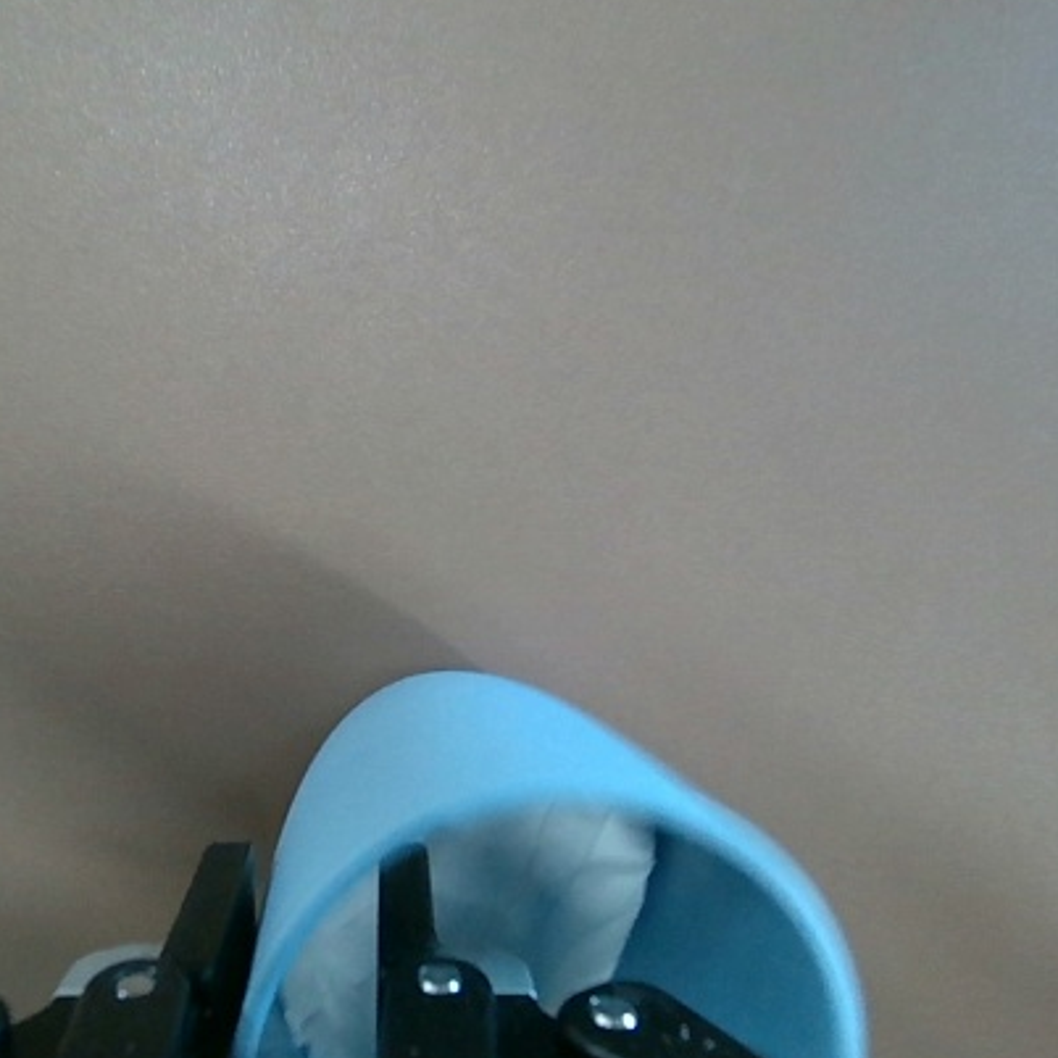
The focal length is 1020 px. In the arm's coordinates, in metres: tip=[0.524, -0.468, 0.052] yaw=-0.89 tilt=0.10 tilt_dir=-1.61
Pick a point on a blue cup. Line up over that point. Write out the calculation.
Blue cup: pixel (735, 935)
Going straight down, the gripper lands at: (315, 899)
Gap right in the picture ~ 0.077 m
Gap up in the picture ~ -0.020 m
Picture right, in the arm's axes = (cos(yaw), sin(yaw)) = (cos(-0.89), sin(-0.89)) = (0.629, -0.777)
Picture up, in the arm's axes = (-sin(yaw), cos(yaw)) = (0.777, 0.629)
Move = gap right * picture right + gap up * picture up = 0.077 * (0.629, -0.777) + (-0.020) * (0.777, 0.629) = (0.033, -0.072) m
Goal = tip + move = (0.524, -0.468) + (0.033, -0.072) = (0.557, -0.540) m
Distance to move = sqrt(0.033**2 + (-0.072)**2) = 0.079 m
Lined up before moving (within 0.02 m)? 0.079 >= 0.02, so no
